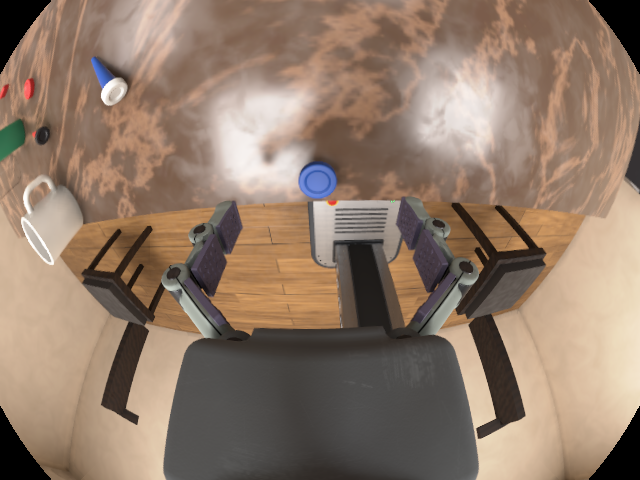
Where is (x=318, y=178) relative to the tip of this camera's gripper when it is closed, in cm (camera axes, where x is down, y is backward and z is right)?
(-3.2, -3.7, 0.0)

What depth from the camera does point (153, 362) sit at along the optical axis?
1.83 meters

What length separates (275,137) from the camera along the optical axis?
0.16 m

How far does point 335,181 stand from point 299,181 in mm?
30

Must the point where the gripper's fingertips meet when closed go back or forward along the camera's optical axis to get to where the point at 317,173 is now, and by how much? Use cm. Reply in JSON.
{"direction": "forward", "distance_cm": 3.4}

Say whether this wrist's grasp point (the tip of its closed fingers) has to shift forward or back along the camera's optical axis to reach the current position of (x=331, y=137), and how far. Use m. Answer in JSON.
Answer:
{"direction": "forward", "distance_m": 0.022}

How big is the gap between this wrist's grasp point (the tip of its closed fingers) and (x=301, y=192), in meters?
0.06

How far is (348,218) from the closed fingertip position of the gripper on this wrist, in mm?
711

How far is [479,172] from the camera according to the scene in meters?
0.17

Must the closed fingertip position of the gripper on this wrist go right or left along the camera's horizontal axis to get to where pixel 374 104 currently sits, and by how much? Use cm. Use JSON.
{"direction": "right", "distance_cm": 4.3}

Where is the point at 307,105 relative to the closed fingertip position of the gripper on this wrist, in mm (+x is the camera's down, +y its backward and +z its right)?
(-83, -5, -9)

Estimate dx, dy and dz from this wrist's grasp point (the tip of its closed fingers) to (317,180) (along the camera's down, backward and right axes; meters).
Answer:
(-0.031, -0.038, -0.001)

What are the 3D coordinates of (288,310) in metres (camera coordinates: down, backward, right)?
(0.595, -1.753, -0.266)

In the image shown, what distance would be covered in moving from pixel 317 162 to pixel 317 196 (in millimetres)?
30

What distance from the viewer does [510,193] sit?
0.19 meters

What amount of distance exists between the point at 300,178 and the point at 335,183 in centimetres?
2.9

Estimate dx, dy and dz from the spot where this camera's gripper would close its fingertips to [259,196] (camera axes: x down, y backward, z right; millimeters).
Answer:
(-22, -57, -56)

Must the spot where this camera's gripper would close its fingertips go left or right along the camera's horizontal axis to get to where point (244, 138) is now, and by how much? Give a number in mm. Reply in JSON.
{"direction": "left", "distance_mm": 62}

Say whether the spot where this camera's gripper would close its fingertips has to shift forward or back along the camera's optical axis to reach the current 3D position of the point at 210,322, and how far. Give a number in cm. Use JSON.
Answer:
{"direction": "back", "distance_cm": 6.9}

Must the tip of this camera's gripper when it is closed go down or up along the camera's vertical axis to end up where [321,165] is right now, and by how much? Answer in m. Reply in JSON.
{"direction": "up", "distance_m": 0.041}
